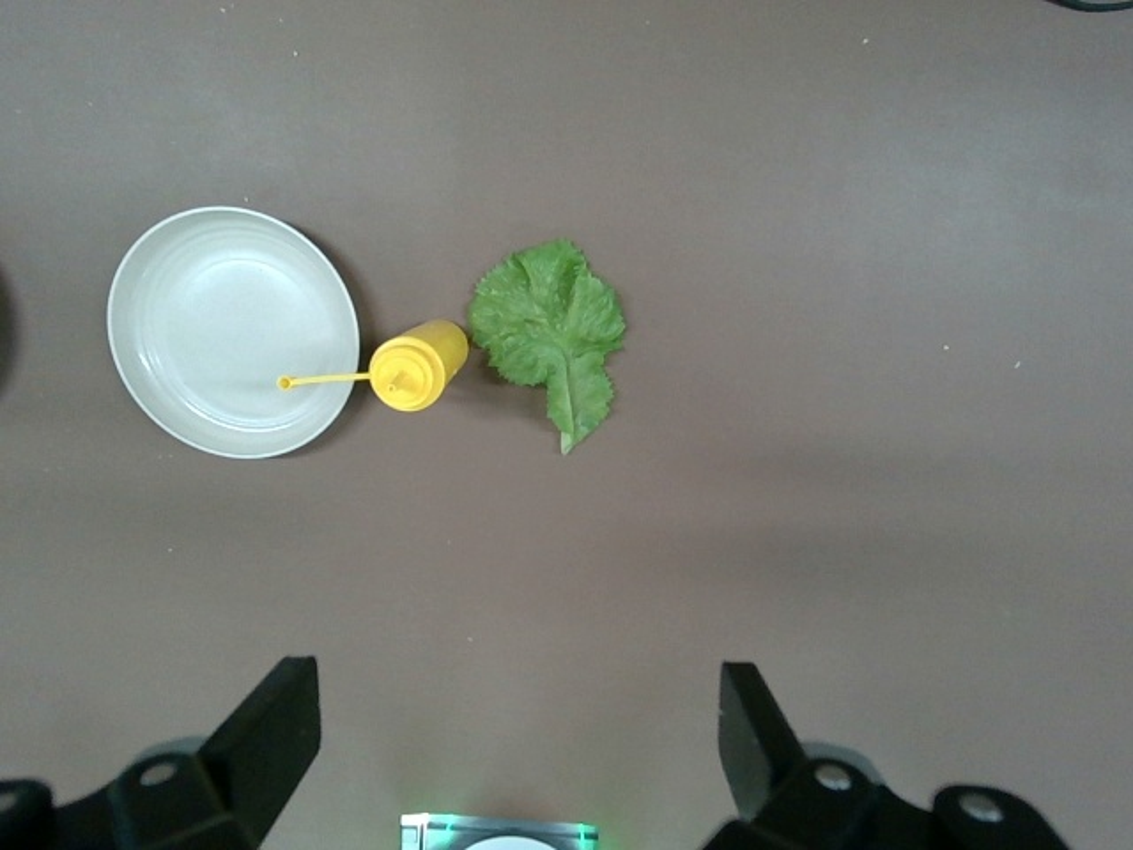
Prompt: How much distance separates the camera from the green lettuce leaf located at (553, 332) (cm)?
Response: 55.3

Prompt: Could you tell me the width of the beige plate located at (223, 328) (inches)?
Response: 7.8

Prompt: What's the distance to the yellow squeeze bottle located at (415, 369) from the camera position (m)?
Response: 0.418

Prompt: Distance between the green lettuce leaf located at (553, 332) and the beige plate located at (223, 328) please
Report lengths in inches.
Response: 10.6

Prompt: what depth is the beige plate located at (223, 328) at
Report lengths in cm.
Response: 55.5

